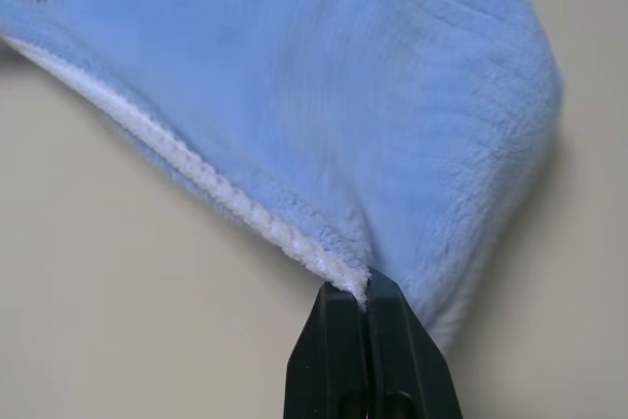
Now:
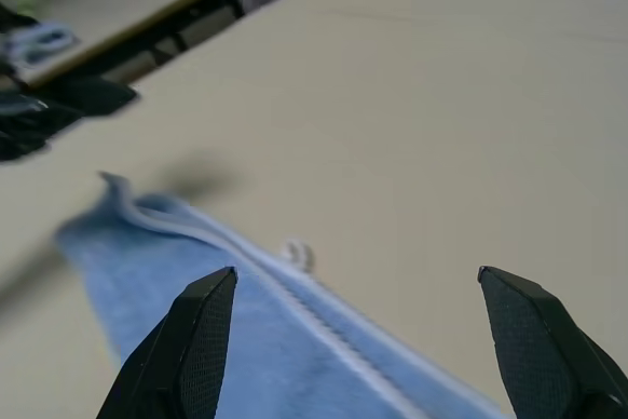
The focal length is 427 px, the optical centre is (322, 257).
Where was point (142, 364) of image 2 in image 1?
on the gripper
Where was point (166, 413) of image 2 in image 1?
on the gripper
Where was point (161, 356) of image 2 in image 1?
on the gripper
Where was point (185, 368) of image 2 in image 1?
on the gripper
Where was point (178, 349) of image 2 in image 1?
on the gripper
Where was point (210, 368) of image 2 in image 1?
on the gripper
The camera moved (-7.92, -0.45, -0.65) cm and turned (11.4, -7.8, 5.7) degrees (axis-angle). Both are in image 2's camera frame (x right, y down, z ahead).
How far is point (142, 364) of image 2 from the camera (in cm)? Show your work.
Same point in image 1: it moves with the camera, so can't triangulate
Depth by eye ≈ 8.4 cm
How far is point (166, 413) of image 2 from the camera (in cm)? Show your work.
Same point in image 1: it moves with the camera, so can't triangulate
Depth by eye ≈ 8.0 cm
